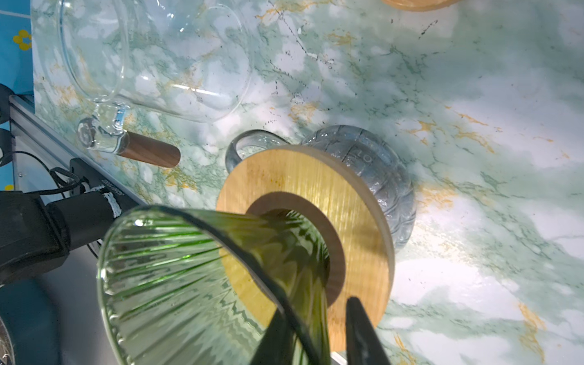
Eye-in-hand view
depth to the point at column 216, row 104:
28.5 centimetres
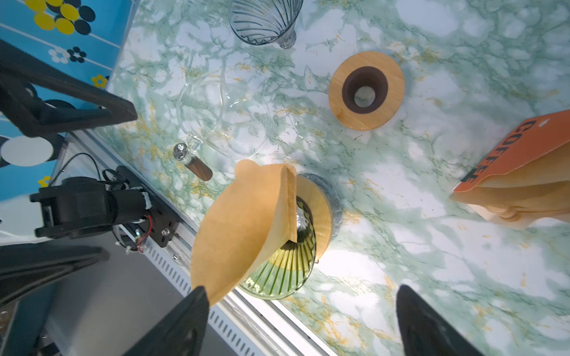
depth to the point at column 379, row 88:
28.0 centimetres
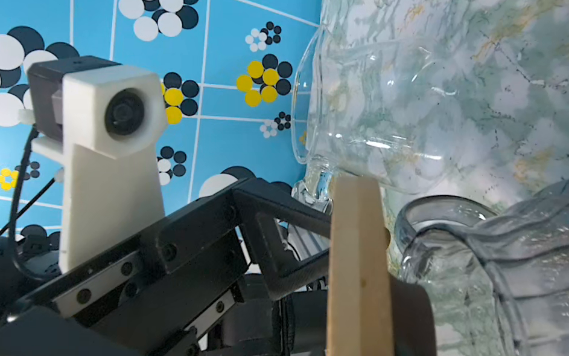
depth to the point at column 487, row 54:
24.7 centimetres
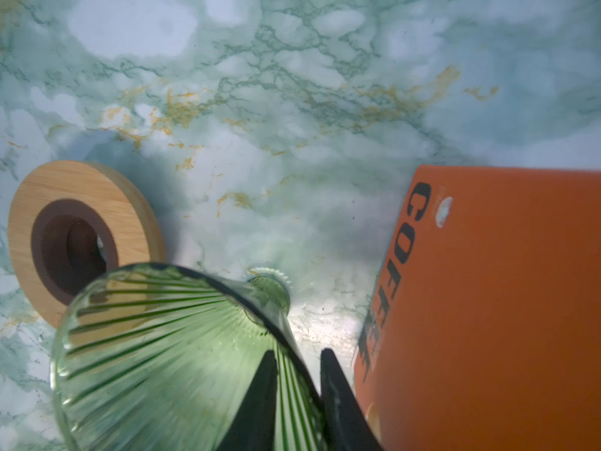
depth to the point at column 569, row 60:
10.6 centimetres
